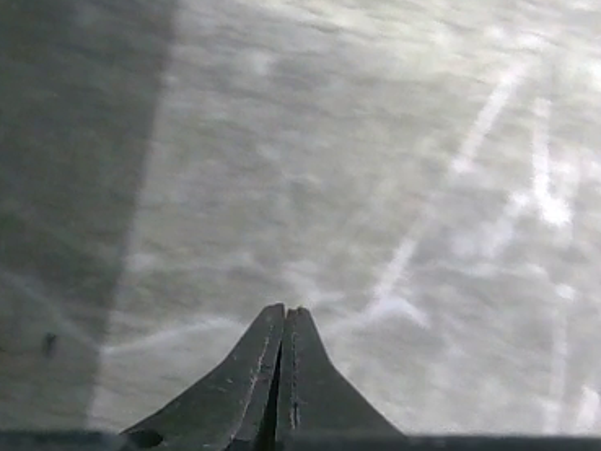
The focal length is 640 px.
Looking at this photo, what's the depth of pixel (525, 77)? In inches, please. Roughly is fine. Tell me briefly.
That's 9 inches.
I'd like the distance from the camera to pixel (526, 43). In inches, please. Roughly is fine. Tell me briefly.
Maybe 9 inches.
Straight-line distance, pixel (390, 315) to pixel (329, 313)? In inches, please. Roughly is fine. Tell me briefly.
Around 1 inch, point to point.
